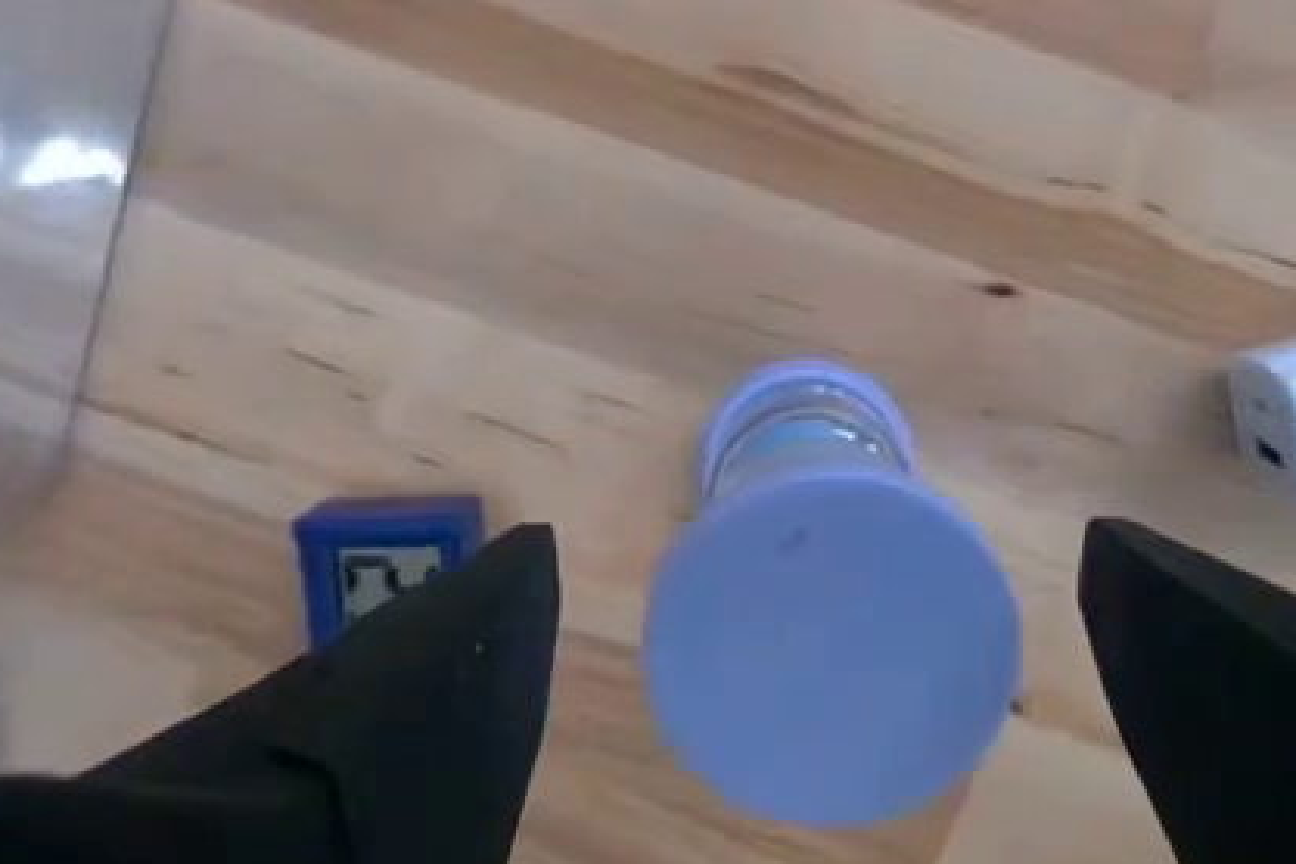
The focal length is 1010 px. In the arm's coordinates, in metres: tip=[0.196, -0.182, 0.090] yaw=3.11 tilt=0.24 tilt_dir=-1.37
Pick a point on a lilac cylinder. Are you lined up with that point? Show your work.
Lilac cylinder: pixel (831, 613)
Spot straight below the gripper: (841, 555)
Offset right in the image ≈ -0.001 m
Offset up in the image ≈ -0.006 m
Image right, in the arm's axes = (cos(yaw), sin(yaw)) = (cos(3.11), sin(3.11)) = (-1.000, 0.032)
Image up, in the arm's axes = (-sin(yaw), cos(yaw)) = (-0.032, -1.000)
Move = offset right * image right + offset up * image up = -0.001 * (-1.000, 0.032) + (-0.006) * (-0.032, -1.000) = (0.001, 0.006) m
Goal = tip + move = (0.196, -0.182) + (0.001, 0.006) = (0.197, -0.176) m
Distance to move = sqrt(0.001^2 + 0.006^2) = 0.006 m
Lined up (within 0.02 m)? 0.006 < 0.02, so yes
